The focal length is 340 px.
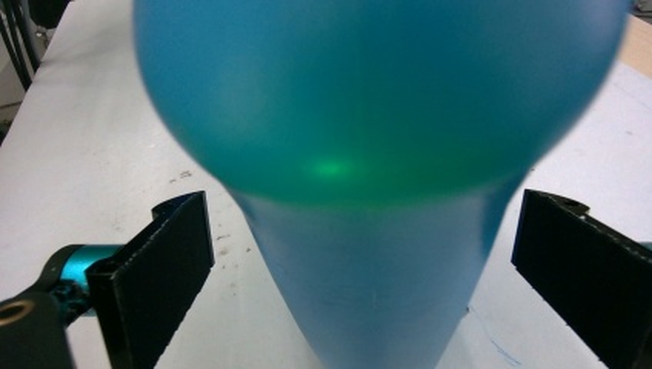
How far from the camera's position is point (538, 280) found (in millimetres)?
85

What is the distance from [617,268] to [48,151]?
362 millimetres

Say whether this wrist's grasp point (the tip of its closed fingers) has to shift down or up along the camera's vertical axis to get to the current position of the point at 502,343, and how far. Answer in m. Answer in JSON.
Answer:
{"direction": "down", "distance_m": 0.066}

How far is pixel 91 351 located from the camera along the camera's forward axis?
0.173 metres

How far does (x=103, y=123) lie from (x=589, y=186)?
36.6 cm

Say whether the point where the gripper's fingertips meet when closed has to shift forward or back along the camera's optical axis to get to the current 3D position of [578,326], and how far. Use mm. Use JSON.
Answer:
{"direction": "back", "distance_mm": 39}

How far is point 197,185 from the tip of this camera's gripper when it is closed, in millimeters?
156

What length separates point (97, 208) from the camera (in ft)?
0.764

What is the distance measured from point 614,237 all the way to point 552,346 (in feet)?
0.367

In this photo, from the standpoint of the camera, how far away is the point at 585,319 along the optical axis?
7.2cm

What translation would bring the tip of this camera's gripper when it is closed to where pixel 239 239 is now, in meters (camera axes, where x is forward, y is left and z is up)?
(0.090, 0.061, -0.027)

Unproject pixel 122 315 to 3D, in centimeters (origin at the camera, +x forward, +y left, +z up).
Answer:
(6.1, 3.7, -2.4)

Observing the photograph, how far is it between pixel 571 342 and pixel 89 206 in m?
0.295

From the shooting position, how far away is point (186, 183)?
0.236m

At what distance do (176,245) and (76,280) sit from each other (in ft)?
0.068

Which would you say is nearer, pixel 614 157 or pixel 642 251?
pixel 642 251

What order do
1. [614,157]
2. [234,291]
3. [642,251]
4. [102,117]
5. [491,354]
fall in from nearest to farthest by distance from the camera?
[642,251] < [491,354] < [234,291] < [614,157] < [102,117]

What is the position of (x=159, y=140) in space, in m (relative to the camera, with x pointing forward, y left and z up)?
(0.268, 0.134, 0.035)

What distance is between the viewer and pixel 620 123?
21.9 centimetres

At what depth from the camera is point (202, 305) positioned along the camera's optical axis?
0.180m

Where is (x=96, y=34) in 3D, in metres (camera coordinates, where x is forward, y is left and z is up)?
(0.401, 0.278, 0.181)

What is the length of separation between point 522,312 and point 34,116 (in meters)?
0.418

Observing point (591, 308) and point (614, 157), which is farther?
point (614, 157)

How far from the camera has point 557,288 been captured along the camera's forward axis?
79 mm

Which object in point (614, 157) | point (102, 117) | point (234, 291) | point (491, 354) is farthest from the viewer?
point (102, 117)

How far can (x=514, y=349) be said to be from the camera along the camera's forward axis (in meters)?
0.149

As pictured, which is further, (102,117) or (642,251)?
(102,117)
